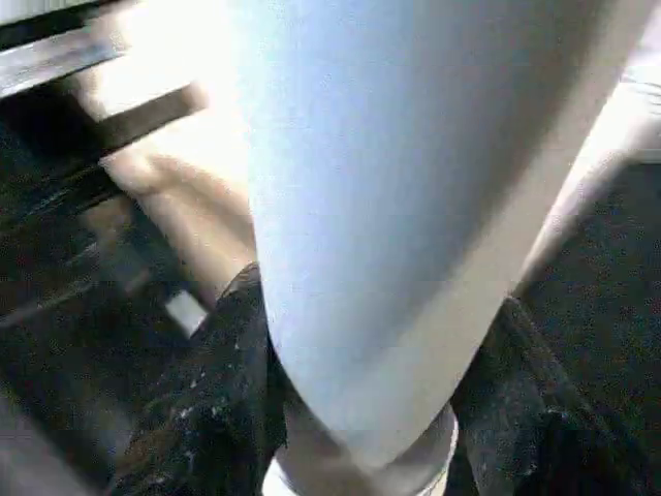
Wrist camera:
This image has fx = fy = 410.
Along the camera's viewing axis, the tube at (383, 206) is 45 mm out.
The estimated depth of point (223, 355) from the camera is 67 mm.
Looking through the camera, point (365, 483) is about 84 mm away.
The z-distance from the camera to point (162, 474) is 51 mm.
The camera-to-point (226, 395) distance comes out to 61 mm.
